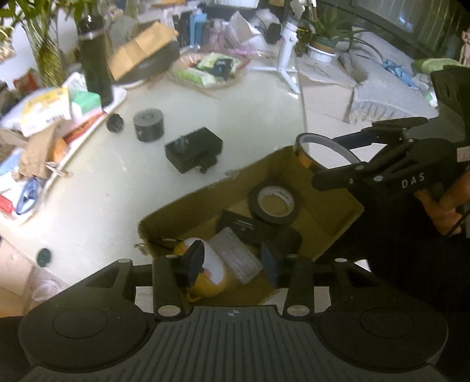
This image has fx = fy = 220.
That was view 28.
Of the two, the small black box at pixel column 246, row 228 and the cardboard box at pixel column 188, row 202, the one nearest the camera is the cardboard box.
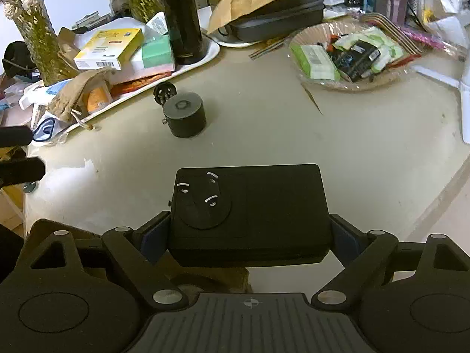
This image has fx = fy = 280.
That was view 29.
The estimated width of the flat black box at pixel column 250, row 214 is 5 centimeters.
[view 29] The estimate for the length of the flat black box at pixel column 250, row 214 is 8 centimeters.
